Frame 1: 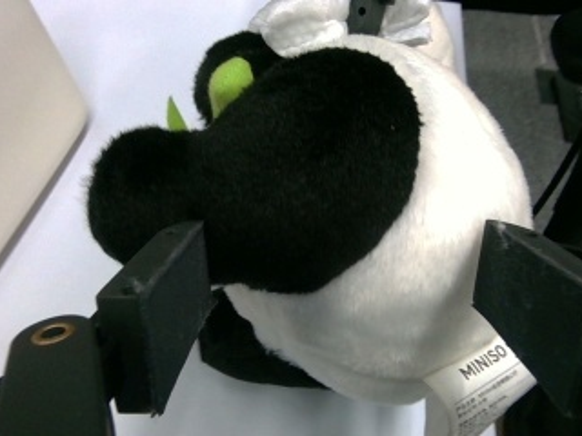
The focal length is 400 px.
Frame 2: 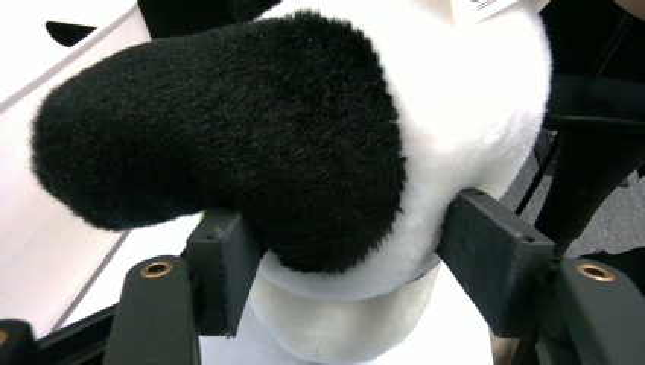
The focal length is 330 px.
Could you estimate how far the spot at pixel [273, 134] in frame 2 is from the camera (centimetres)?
~9.1 centimetres
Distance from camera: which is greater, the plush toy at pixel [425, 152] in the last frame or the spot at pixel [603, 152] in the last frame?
the spot at pixel [603, 152] in the last frame
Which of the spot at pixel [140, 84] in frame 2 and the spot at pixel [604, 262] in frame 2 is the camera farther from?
the spot at pixel [604, 262] in frame 2
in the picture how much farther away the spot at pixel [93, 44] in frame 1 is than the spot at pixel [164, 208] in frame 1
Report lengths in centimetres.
~25.3 centimetres
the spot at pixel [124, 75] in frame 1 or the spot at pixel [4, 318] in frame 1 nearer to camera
the spot at pixel [4, 318] in frame 1
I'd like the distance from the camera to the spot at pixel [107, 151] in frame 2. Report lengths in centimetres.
~9.0 centimetres
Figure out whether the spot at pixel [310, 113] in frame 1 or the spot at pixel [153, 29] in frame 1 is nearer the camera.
the spot at pixel [310, 113] in frame 1
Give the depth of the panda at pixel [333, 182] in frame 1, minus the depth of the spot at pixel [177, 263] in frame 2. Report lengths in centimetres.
3.9 centimetres
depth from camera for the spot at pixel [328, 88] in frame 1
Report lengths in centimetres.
~11.1 centimetres
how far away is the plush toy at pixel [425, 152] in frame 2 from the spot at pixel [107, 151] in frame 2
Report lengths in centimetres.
~9.0 centimetres
